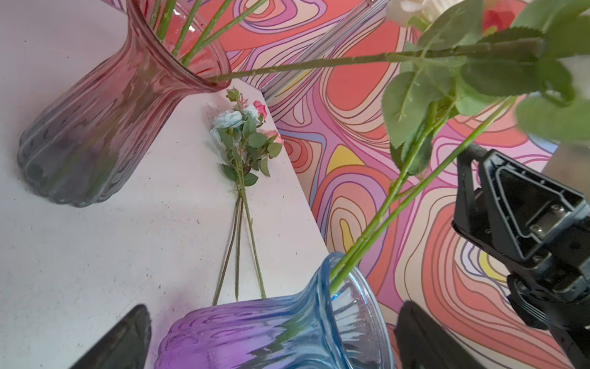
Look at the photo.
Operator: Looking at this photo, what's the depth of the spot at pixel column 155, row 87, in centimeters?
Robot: 21.0 cm
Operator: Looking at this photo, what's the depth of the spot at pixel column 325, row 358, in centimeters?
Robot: 20.2 cm
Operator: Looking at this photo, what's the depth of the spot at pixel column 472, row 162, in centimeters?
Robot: 26.6 cm
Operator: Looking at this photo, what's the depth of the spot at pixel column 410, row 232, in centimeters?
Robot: 73.3 cm
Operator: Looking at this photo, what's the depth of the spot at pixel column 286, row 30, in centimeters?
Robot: 76.8 cm
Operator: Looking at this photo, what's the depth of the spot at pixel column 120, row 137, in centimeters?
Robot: 23.8 cm
